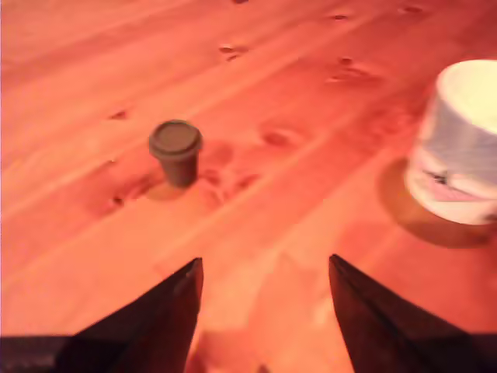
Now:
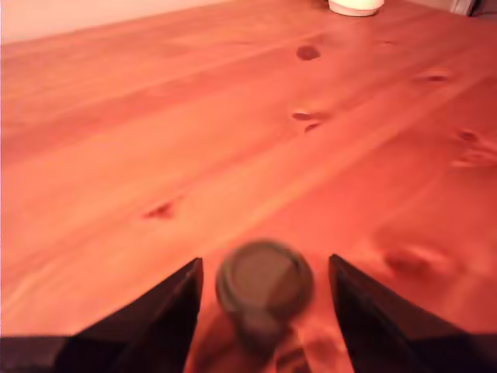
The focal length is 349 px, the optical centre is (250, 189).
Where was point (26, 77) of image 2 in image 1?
[10, 25]
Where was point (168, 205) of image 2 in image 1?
[124, 111]
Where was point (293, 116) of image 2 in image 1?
[219, 49]
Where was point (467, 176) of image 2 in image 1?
[334, 88]
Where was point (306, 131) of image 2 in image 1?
[227, 61]
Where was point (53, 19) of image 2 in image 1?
out of view
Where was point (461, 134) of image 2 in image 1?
[341, 60]
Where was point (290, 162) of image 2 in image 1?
[212, 82]
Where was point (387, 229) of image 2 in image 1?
[269, 121]
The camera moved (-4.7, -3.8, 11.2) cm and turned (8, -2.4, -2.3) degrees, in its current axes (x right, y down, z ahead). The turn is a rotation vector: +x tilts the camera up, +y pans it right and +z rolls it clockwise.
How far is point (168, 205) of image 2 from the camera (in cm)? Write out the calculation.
In image 1: (124, 111)
Lens distortion: small
Corrected for the turn = (124, 111) rotated by (-8, 2.4, 2.3) degrees = (145, 157)
Disparity in y = 157 - 205 = -48 px
Pixels from centre = 157 - 189 = -32 px
Depth = (focal length · move down - pixels from centre · move ahead) / disparity = (349 · (-3.8) - (-32) · 11.2) / (-48) = (-1326.2 - (-358.4)) / (-48) = -967.8 / (-48) = 20.2 cm
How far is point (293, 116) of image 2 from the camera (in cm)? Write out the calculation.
In image 1: (219, 49)
Lens distortion: small
Corrected for the turn = (219, 49) rotated by (-8, 2.4, 2.3) degrees = (239, 102)
Disparity in x = 239 - 293 = -54 px
Pixels from centre = 239 - 250 = -11 px
Depth = (focal length · move right - pixels from centre · move ahead) / disparity = (349 · (-4.7) - (-11) · 11.2) / (-54) = (-1640.3 - (-123.2)) / (-54) = -1517.1 / (-54) = 28.1 cm
